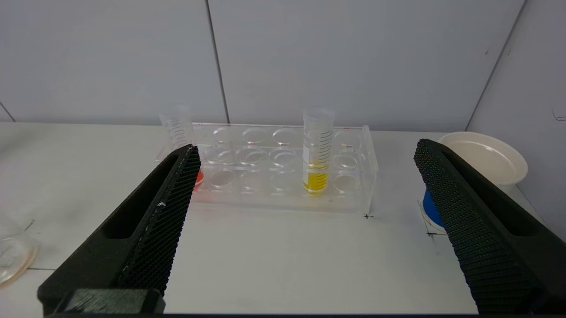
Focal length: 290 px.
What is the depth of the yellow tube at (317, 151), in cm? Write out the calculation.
Real size: about 2.8 cm
Endpoints: (303, 151), (330, 151)
Apparent size = 330 - 303 = 27 px
Distance from the camera = focal length * real size / apparent size = 290 * 2.8 / 27 = 30.1 cm
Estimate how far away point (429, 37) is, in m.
0.384
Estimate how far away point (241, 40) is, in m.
0.403
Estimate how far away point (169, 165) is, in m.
0.107
